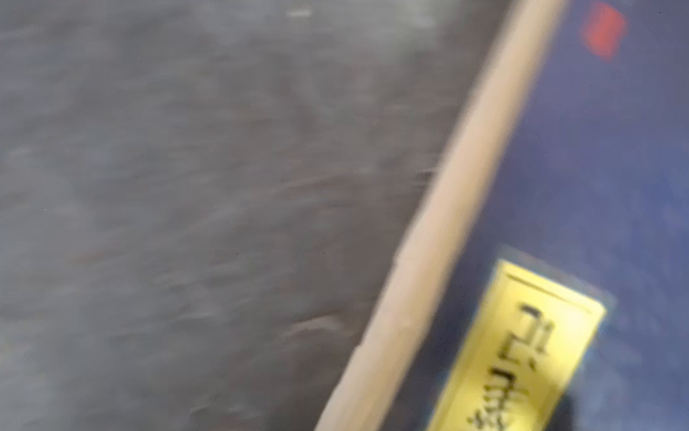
**Does the yellow title label at x=493, y=406 sit beyond the 2.3 in mark from the camera? Return a boolean.**
true

**Quick one: depth of the spot at pixel x=136, y=100? Reply in plain English.**
The spot at pixel x=136, y=100 sits 3.2 in from the camera.

**What is the direct line distance between the yellow title label at x=493, y=406 and the spot at pixel x=234, y=236? Reply in plain English.**
distance from the yellow title label at x=493, y=406 to the spot at pixel x=234, y=236 is roughly 2.5 in

**How far is the spot at pixel x=234, y=236 from me, looking through this camera? Reply in plain English.**
The spot at pixel x=234, y=236 sits 3.5 in from the camera.

**Camera-to-spot at pixel x=630, y=2 range? Reply in plain English.**
Relative to the camera, the spot at pixel x=630, y=2 sits at a depth of 3.0 in.

